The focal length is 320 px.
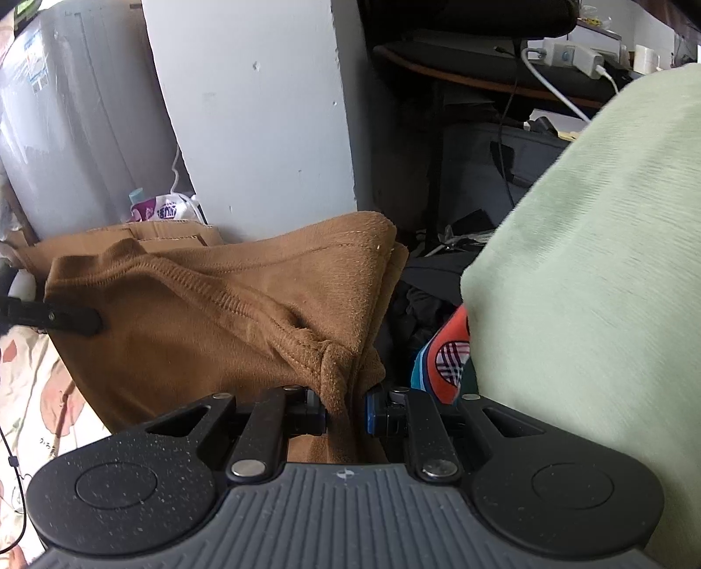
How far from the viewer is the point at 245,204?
459mm

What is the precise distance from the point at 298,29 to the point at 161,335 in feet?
1.139

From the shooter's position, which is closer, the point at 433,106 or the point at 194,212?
the point at 433,106

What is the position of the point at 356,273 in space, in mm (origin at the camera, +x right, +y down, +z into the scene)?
(4, -7, 117)

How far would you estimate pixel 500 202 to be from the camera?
0.539 meters

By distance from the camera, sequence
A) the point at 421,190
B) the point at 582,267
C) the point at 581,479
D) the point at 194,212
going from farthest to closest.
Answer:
the point at 421,190, the point at 194,212, the point at 582,267, the point at 581,479

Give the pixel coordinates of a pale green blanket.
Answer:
(591, 262)

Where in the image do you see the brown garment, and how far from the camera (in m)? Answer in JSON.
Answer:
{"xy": [218, 324], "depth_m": 0.142}

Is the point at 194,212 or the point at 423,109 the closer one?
the point at 194,212

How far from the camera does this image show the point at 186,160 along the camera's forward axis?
410mm

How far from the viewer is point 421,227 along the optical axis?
703 mm

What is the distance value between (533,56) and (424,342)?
51.6 centimetres

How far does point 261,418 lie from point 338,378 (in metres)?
0.035

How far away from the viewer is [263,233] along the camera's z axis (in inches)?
19.47

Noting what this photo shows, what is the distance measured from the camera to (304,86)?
1.075 ft

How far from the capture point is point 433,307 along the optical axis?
393mm

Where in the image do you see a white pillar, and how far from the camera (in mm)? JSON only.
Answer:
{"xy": [262, 109], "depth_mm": 352}

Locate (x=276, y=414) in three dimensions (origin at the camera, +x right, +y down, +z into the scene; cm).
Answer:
(-1.7, 3.0, 7.4)

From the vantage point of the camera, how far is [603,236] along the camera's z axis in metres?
0.083

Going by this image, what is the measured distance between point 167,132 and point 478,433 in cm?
95.6
